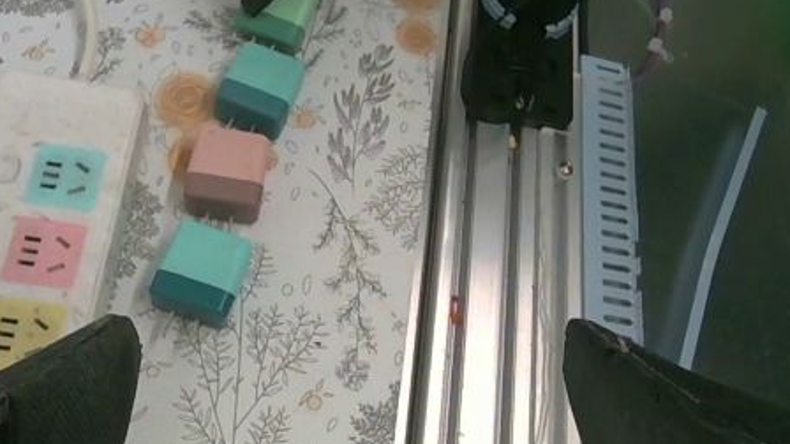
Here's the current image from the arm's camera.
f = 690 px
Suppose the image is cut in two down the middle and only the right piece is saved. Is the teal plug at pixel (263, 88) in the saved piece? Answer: no
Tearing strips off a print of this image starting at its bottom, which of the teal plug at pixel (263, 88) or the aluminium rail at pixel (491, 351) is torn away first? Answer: the aluminium rail
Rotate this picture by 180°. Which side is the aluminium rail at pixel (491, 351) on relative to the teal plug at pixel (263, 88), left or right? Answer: left
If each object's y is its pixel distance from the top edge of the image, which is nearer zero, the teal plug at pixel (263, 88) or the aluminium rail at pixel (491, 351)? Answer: the teal plug
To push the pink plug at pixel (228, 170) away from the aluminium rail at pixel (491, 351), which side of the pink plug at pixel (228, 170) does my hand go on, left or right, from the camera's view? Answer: right
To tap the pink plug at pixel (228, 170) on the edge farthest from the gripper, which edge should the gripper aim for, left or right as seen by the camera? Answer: left
